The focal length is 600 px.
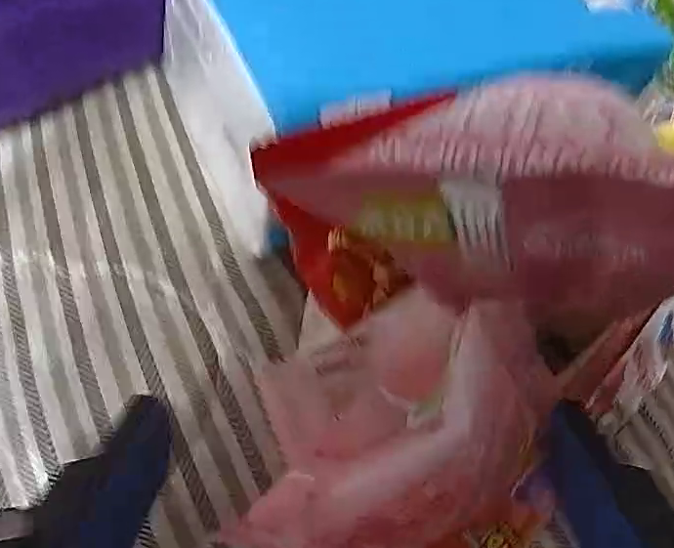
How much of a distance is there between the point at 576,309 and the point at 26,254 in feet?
0.480

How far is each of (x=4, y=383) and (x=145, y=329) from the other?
0.139 feet

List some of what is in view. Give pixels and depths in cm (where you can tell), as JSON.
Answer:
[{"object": "larger pink-red bag", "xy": [503, 190], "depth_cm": 9.0}, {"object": "blurred pink packet", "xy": [405, 454]}]

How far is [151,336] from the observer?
15.5 cm

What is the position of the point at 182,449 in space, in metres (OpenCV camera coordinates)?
(-0.038, 0.044, 0.141)

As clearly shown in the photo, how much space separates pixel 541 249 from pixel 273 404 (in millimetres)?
60

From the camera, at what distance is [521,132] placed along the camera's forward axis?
91mm

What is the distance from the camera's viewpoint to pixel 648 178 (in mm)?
79

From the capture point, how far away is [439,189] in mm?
94

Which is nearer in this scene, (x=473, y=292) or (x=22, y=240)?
(x=473, y=292)

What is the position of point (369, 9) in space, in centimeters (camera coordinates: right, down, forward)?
(0.8, -6.8, 14.4)

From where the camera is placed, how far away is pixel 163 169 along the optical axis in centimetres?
18.2

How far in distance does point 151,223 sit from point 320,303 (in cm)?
6.2

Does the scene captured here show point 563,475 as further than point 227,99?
No

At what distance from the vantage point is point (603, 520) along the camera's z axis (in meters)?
0.077

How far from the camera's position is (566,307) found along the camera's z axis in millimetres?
107

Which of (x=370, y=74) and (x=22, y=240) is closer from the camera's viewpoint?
(x=370, y=74)

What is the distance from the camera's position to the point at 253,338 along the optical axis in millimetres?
159
